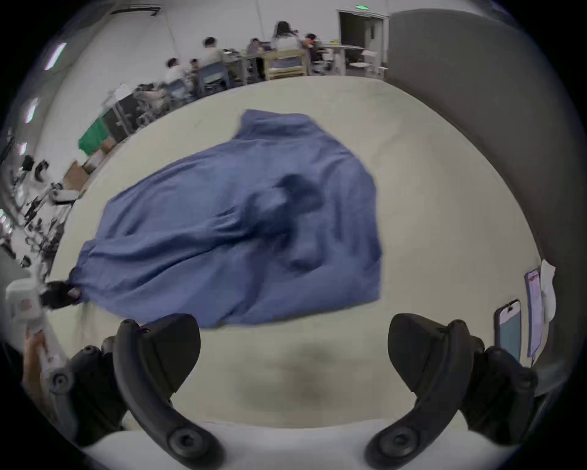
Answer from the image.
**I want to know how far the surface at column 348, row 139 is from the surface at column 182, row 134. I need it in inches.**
22.5 inches

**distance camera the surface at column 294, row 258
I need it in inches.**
7.0 inches

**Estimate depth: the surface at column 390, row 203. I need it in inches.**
8.6 inches

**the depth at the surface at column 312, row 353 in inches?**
5.5 inches

